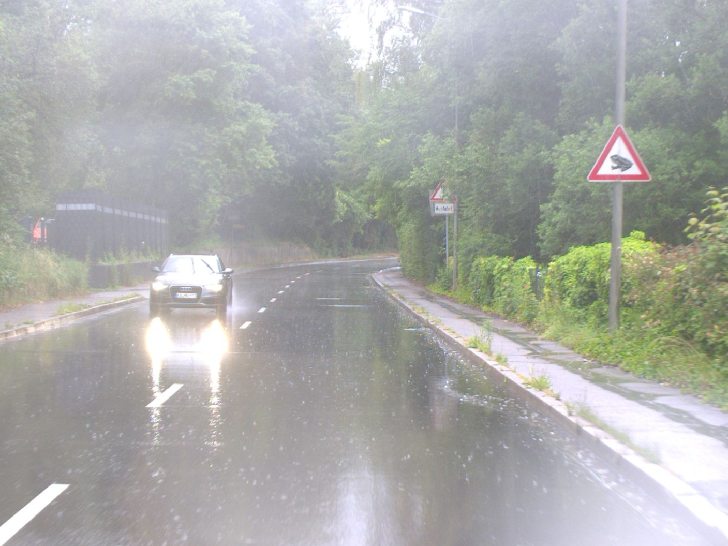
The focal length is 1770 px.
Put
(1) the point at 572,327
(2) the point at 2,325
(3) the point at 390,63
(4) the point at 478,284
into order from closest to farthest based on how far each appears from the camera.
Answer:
1. (1) the point at 572,327
2. (2) the point at 2,325
3. (4) the point at 478,284
4. (3) the point at 390,63

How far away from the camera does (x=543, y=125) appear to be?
43930 mm

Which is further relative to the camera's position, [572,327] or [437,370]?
[437,370]

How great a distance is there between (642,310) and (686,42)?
17.3 meters

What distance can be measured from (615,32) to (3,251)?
1604 cm

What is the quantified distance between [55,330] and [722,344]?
1668 cm

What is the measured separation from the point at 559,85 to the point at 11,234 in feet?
50.3

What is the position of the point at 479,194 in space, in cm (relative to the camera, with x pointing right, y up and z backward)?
(331, 225, -5091)

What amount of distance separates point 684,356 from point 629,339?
2641mm

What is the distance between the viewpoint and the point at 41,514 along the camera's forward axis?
34.2 ft

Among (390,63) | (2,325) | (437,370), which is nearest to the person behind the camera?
(2,325)

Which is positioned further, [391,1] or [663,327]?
[391,1]

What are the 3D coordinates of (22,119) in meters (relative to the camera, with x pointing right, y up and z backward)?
(-9.17, 4.08, -47.58)

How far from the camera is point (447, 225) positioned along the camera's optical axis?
6413cm

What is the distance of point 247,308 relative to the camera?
148ft

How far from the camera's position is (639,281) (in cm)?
2456

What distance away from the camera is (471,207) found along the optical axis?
5300 centimetres

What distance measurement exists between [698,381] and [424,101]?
4677 centimetres

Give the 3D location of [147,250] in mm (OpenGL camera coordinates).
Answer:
(-8564, 905, -70157)

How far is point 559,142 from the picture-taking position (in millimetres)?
43884

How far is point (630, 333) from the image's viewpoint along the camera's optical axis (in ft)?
75.0

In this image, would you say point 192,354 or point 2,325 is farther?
point 192,354

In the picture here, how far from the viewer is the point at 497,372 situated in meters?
23.5
